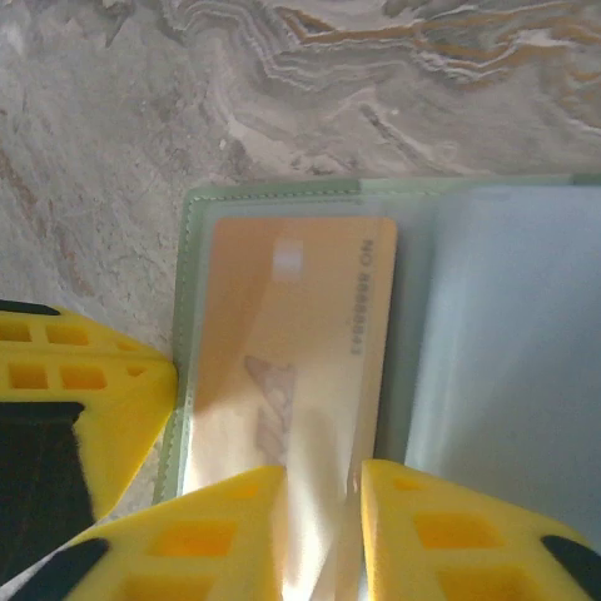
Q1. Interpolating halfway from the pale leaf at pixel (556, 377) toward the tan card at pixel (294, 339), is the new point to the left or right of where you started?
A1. left

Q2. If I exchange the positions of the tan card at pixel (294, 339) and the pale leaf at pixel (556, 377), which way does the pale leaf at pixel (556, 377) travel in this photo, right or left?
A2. left

